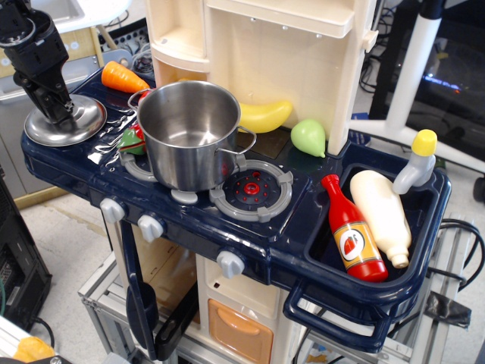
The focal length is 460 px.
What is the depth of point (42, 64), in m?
0.464
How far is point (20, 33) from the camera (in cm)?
43.1
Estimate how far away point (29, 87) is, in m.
0.499
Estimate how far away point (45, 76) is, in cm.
46.5
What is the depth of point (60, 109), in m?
0.506
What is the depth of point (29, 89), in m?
0.500
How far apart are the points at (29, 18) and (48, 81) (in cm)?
6.2
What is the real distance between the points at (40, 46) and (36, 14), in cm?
3.3
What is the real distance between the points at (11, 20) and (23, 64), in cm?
4.5
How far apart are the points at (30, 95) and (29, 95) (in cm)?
0.3
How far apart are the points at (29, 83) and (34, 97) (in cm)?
2.0
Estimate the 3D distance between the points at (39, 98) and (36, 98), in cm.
4.2
